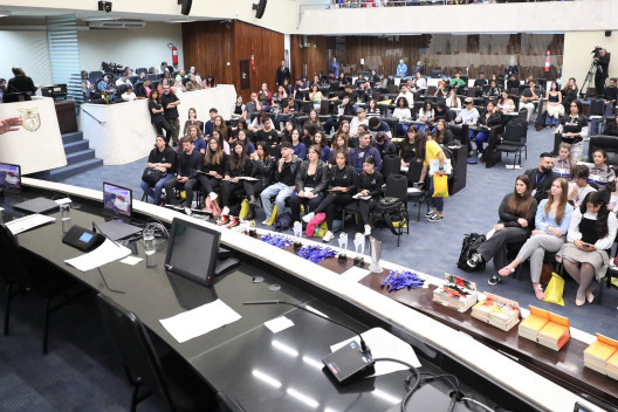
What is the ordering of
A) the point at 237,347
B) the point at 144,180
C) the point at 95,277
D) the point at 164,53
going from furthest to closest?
1. the point at 164,53
2. the point at 144,180
3. the point at 95,277
4. the point at 237,347

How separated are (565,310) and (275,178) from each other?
4.48 meters

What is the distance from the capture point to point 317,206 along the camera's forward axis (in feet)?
23.3

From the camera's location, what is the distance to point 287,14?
63.0 feet

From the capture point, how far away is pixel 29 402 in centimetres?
339

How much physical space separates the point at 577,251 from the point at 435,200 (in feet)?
9.09

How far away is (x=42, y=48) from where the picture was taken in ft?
48.2

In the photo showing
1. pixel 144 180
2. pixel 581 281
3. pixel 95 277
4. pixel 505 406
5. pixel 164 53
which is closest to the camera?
pixel 505 406

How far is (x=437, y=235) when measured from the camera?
6.81 meters

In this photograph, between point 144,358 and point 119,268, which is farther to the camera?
point 119,268

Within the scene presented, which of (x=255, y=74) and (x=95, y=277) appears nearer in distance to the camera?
(x=95, y=277)

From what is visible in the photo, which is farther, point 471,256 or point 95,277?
point 471,256

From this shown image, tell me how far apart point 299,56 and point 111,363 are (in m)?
18.1

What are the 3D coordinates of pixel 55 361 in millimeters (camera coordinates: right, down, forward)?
(-1690, 1038, 3789)

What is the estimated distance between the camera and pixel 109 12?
12402 mm

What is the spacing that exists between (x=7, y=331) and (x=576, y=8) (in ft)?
53.5

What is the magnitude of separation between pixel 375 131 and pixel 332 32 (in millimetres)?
11224

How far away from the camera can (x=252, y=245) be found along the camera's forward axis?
137 inches

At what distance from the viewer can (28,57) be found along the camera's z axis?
14386 millimetres

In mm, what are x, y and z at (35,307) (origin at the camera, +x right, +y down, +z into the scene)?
(-2174, 803, 4509)

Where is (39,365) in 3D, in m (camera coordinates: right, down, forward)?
(-1.77, 1.05, 3.74)

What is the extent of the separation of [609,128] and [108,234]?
30.2ft

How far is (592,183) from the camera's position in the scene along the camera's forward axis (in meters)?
6.45
